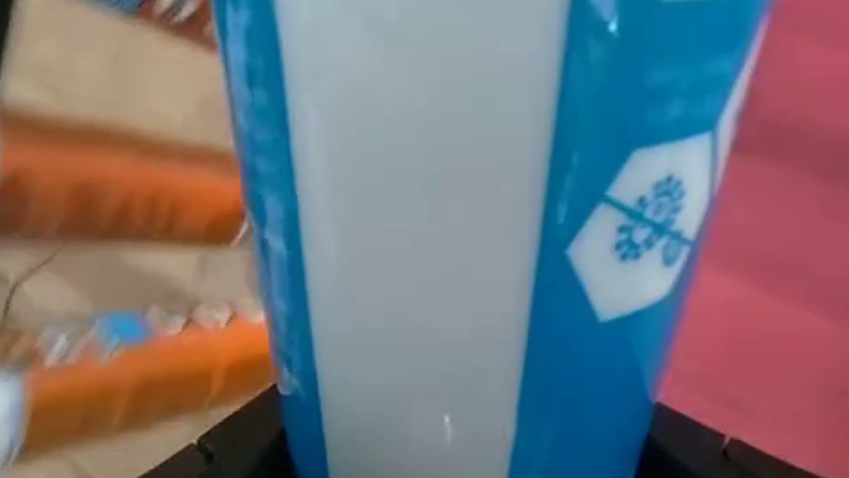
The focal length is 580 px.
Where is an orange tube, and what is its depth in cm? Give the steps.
Position in the image: (98, 183)
Opposite edges: (108, 239), (124, 134)
Size in pixels = sqrt((124 - 108)^2 + (239 - 134)^2) = 106 px
True size: about 3.9 cm
Depth = focal length * true size / size in pixels = 580 * 3.9 / 106 = 21.3 cm
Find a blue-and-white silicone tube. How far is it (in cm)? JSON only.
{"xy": [485, 107], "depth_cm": 4.8}
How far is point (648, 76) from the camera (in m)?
0.047
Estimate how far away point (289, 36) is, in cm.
5.0
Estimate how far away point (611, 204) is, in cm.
5.2
